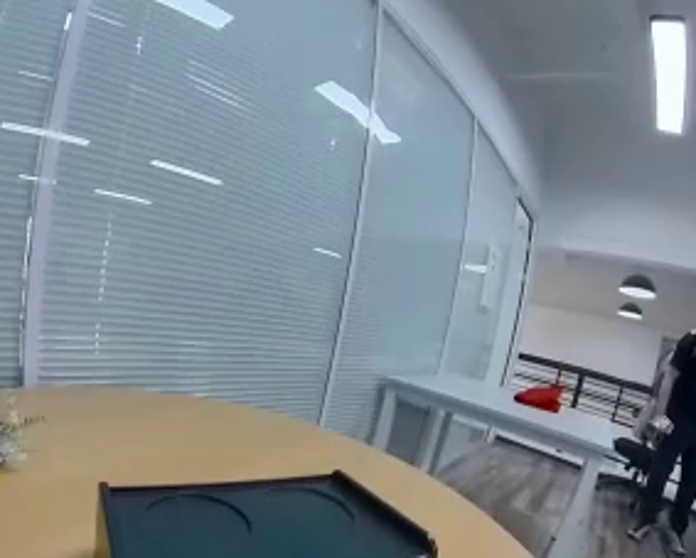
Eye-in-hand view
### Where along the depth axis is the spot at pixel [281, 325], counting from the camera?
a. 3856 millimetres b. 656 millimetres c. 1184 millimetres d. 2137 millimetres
c

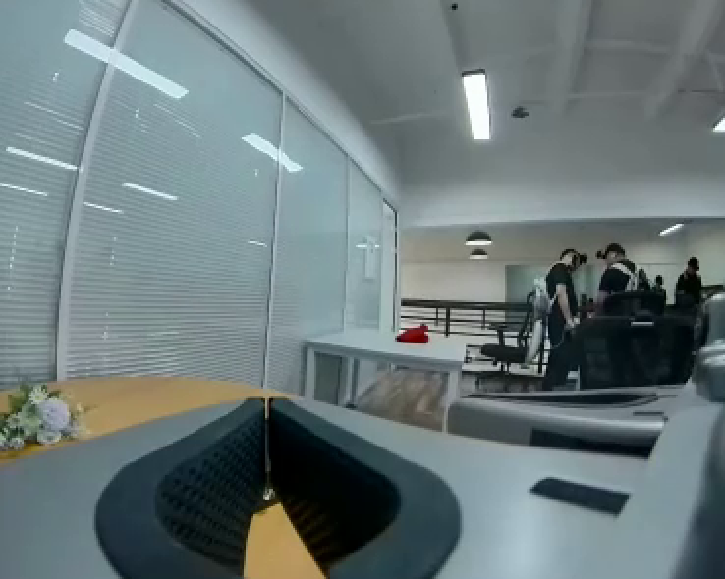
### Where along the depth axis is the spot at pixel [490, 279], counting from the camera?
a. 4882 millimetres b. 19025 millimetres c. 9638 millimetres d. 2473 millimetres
a

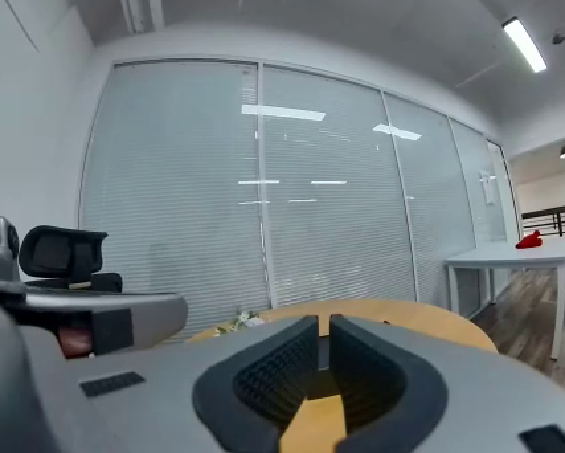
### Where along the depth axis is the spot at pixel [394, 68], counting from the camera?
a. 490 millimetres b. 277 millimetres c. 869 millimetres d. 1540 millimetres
d

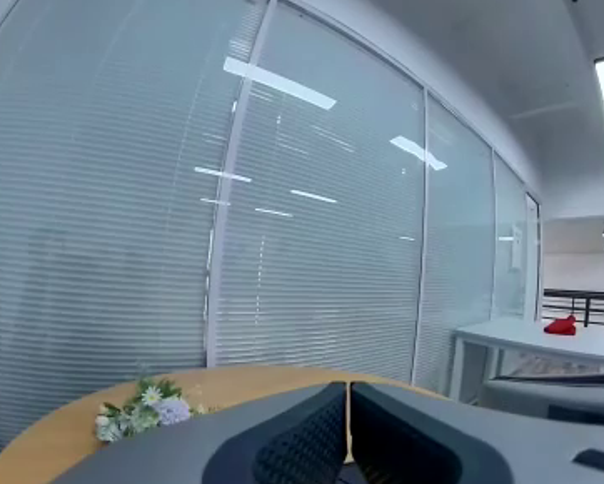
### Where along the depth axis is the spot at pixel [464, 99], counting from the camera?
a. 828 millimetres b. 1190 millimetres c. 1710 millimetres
c

